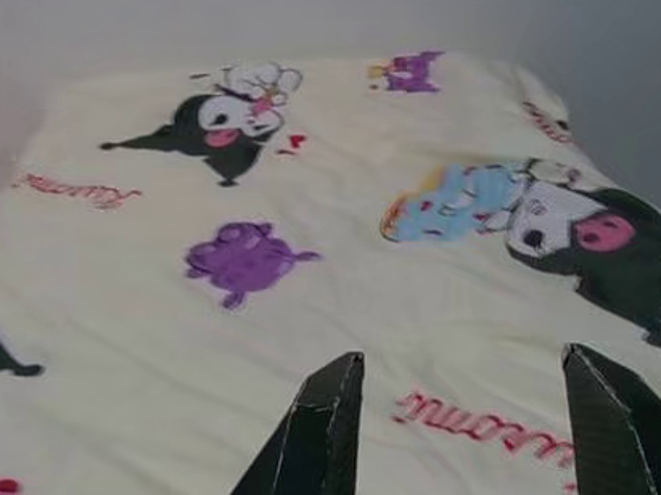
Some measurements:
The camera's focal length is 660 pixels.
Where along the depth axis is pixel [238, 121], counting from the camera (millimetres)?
approximately 762 millimetres
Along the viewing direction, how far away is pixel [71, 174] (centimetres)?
approximately 69.9 centimetres
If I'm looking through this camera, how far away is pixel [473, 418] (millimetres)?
approximately 350 millimetres
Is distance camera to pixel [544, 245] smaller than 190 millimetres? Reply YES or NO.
NO
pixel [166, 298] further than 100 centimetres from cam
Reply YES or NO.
NO
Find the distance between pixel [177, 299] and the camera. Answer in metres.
approximately 0.493 metres
